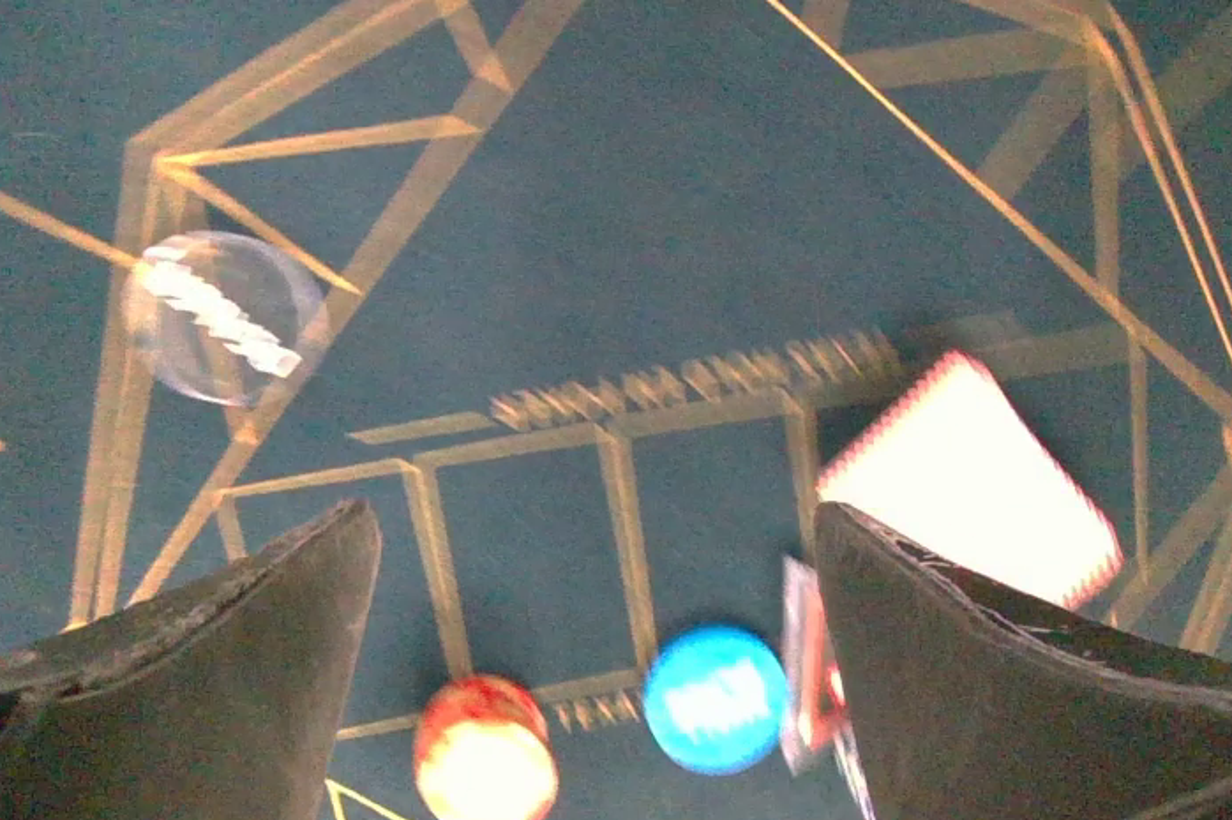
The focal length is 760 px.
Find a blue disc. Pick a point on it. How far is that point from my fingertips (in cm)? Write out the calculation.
Where the fingertips would meet: pixel (587, 515), depth ≈ 14.9 cm
Blue disc: pixel (717, 679), depth ≈ 26.0 cm
Forward = object depth − fingertip depth = 26.0 − 14.9 = 11.1 cm
Right of the fingertips ≈ 4.3 cm
Down from the fingertips ≈ 7.0 cm
Straight-line distance = √(forward² + right² + down²) = √(11.1² + 4.3² + 7.0²) = 13.8 cm
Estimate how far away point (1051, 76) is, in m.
0.24
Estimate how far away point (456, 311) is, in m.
0.23
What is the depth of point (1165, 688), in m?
0.06
